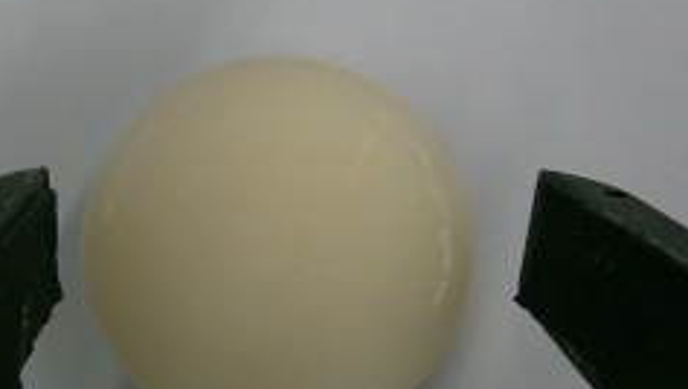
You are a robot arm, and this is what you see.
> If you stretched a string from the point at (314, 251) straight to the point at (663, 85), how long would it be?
About 9 cm.
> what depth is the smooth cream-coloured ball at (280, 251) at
About 10 cm.
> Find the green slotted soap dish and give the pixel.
Can't see any green slotted soap dish.
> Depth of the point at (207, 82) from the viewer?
About 10 cm.
